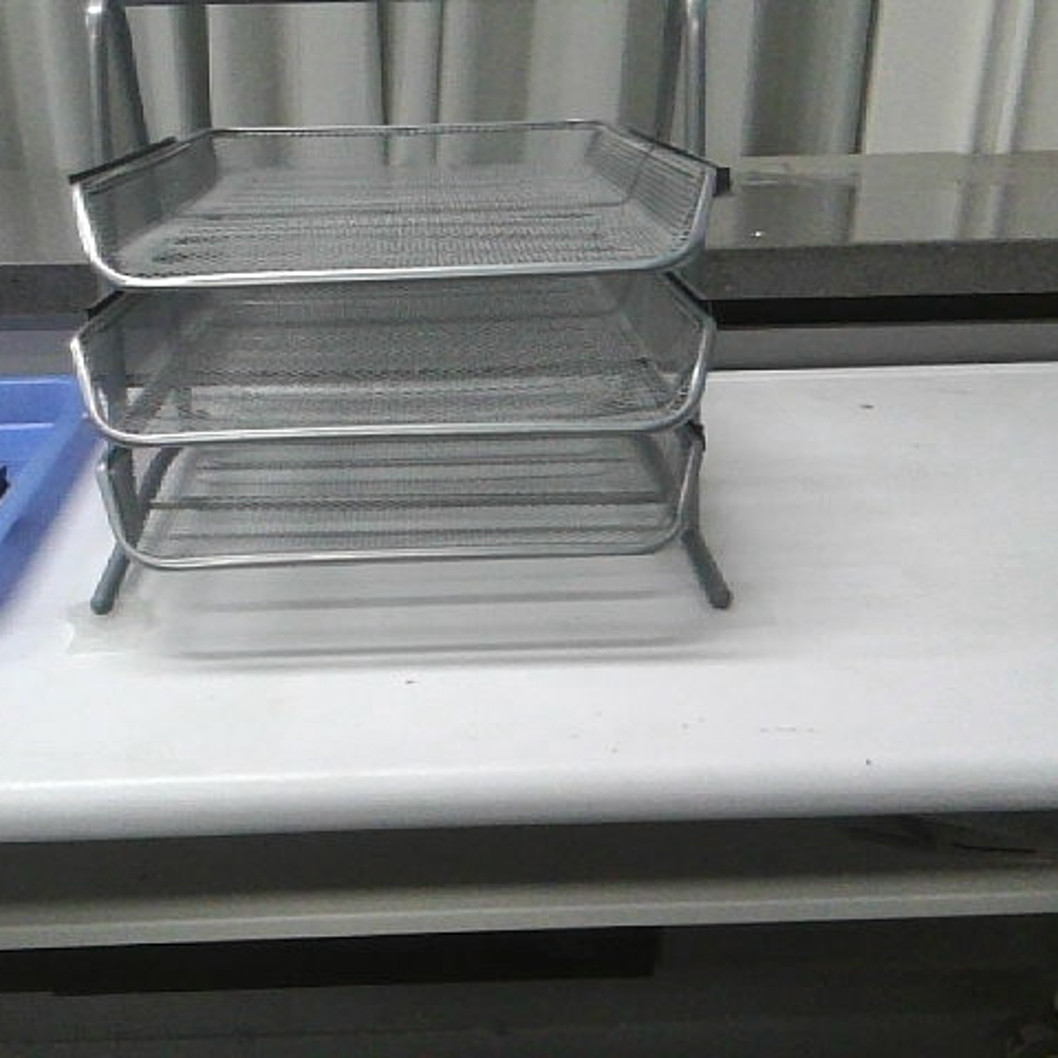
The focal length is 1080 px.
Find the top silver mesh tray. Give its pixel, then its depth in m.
(373, 179), 0.715 m
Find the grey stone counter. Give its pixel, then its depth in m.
(832, 228), 1.406 m
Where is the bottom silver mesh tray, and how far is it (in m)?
(150, 512), 0.489 m
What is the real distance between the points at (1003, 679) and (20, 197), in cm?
135.3
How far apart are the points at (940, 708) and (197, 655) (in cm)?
30.4
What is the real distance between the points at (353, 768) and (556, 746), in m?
0.076
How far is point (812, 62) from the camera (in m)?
1.387
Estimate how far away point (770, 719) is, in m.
0.418
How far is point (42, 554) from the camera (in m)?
0.564
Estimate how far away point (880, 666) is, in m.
0.450
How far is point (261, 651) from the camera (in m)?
0.473
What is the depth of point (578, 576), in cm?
53.2
